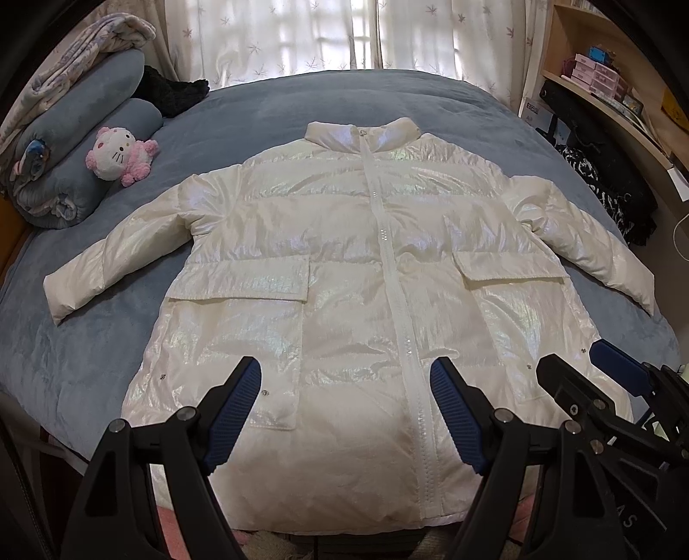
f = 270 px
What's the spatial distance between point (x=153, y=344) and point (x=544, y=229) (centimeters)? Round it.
Looks like 57 cm.

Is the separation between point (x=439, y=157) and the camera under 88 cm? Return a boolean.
True

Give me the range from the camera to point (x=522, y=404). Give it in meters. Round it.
0.19 m, roughly.

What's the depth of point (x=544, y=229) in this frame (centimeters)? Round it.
34 cm.

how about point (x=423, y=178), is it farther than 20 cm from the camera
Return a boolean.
True

